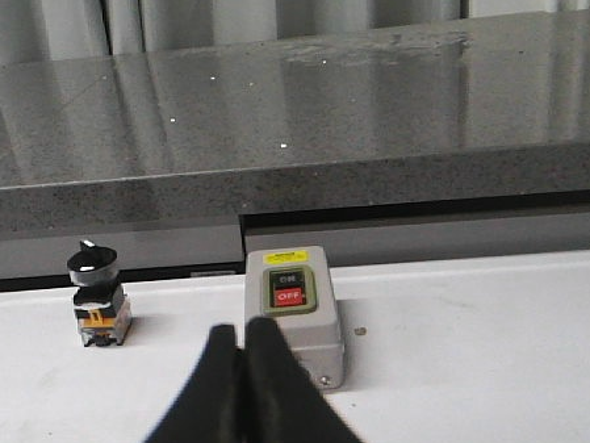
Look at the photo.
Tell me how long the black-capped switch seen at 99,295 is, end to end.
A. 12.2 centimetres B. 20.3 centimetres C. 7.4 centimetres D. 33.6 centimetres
C.
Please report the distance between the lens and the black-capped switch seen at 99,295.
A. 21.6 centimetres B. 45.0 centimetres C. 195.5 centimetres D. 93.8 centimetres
B.
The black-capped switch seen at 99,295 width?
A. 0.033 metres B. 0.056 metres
A.
